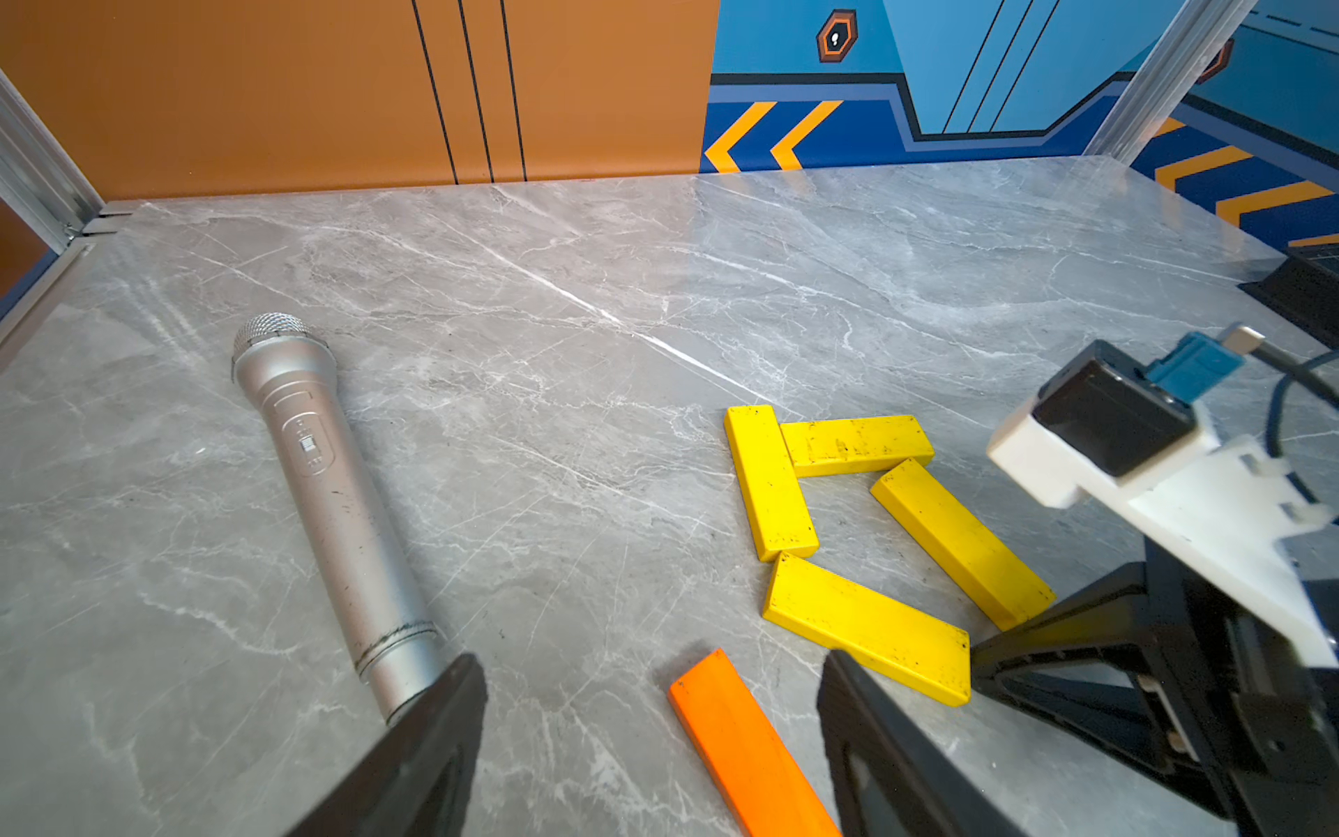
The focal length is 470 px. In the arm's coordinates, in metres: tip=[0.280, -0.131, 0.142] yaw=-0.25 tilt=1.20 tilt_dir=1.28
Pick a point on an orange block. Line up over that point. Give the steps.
Orange block: pixel (769, 794)
Spot straight below the gripper: (626, 768)
Error right in the picture ≈ 0.055 m
Error up in the picture ≈ -0.009 m
Picture right, in the arm's axes = (cos(yaw), sin(yaw)) = (cos(-0.25), sin(-0.25)) = (0.969, -0.247)
Picture up, in the arm's axes = (-sin(yaw), cos(yaw)) = (0.247, 0.969)
Move = error right · picture right + error up · picture up = 0.055 · (0.969, -0.247) + (-0.009) · (0.247, 0.969) = (0.051, -0.022) m
New position = tip + move = (0.280, -0.131) + (0.051, -0.022) = (0.331, -0.153) m
Distance to move = √(0.051² + (-0.022)²) = 0.056 m
Lined up before the move (within 0.02 m)? 0.056 ≥ 0.02, so no
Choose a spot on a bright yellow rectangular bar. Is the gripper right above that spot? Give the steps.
Bright yellow rectangular bar: pixel (769, 483)
Spot straight below the gripper: (626, 768)
Error right in the picture ≈ 0.075 m
Error up in the picture ≈ 0.121 m
Picture right, in the arm's axes = (cos(yaw), sin(yaw)) = (cos(-0.25), sin(-0.25)) = (0.969, -0.247)
Picture up, in the arm's axes = (-sin(yaw), cos(yaw)) = (0.247, 0.969)
Move = error right · picture right + error up · picture up = 0.075 · (0.969, -0.247) + 0.121 · (0.247, 0.969) = (0.103, 0.099) m
New position = tip + move = (0.280, -0.131) + (0.103, 0.099) = (0.383, -0.032) m
Distance to move = √(0.103² + 0.099²) = 0.143 m
Lined up (within 0.02 m)? 0.143 ≥ 0.02, so no
